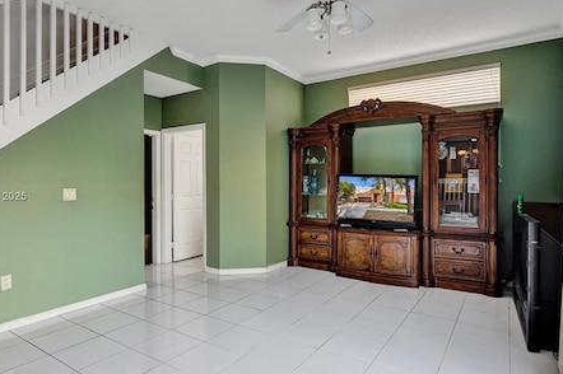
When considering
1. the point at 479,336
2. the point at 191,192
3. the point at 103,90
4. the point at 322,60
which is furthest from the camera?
the point at 191,192

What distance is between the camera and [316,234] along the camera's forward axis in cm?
505

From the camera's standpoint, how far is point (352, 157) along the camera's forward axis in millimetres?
5200

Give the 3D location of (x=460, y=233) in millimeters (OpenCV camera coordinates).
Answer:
(2033, 535, 4100)

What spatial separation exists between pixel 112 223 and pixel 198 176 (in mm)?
2269

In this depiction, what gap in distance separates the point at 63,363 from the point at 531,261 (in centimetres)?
343

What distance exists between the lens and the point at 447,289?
163 inches

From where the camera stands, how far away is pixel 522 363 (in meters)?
2.43

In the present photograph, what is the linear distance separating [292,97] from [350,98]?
87 centimetres

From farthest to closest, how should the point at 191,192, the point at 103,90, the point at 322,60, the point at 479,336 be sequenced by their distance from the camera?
the point at 191,192 > the point at 322,60 > the point at 103,90 > the point at 479,336

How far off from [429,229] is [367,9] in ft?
8.24

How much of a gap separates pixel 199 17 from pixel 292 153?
2.28 metres

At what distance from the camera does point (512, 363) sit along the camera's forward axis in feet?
7.97

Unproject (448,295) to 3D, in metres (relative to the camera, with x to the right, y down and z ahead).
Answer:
(1.84, 1.20, 3.93)

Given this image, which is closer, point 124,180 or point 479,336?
point 479,336

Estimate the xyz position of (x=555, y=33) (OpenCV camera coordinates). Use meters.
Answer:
(2.96, -1.65, 3.99)

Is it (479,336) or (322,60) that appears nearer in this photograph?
(479,336)

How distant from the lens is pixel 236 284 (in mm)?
4315

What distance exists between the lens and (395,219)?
4.44 m

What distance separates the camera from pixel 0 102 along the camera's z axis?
2.96 m

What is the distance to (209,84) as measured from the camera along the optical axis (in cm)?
480

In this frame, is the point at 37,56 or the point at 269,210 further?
the point at 269,210

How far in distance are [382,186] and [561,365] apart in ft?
8.53
